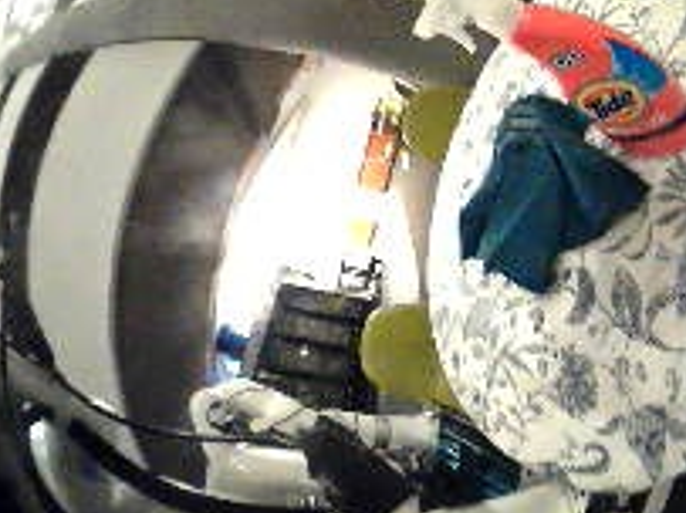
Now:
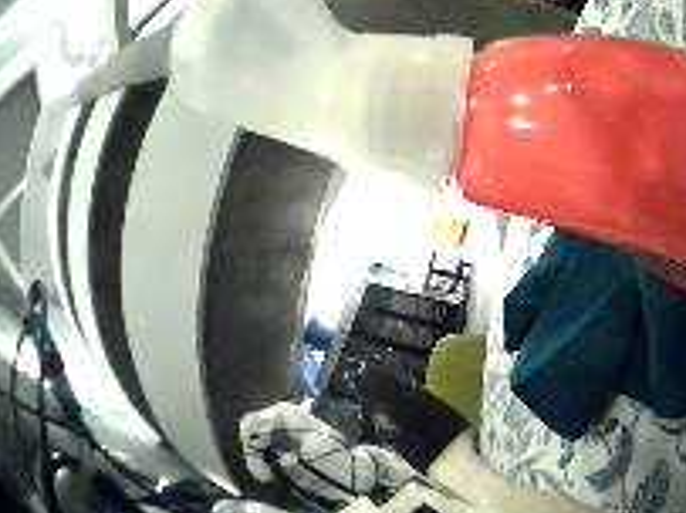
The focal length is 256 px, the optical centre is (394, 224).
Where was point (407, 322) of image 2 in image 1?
[323, 320]
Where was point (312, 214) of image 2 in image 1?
[226, 206]
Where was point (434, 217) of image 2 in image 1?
[345, 217]
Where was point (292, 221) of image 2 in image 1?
[207, 212]
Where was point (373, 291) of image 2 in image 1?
[286, 291]
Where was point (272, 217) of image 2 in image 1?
[187, 208]
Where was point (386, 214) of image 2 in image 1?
[298, 213]
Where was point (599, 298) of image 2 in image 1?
[534, 190]
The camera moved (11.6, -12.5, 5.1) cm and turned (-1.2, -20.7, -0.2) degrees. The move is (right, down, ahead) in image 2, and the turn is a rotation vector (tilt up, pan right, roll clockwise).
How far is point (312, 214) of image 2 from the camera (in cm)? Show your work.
In image 1: (226, 206)
Lens distortion: too large to triangulate
Estimated depth ~ 300.9 cm
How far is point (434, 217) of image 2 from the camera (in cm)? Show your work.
In image 1: (345, 217)
Lens distortion: small
Corrected for the turn = (345, 217) rotated by (1.2, 20.7, 0.2) degrees = (439, 212)
Disparity in x = 439 - 434 = 5 px, too small to triangulate
Estimated depth ~ 525.8 cm
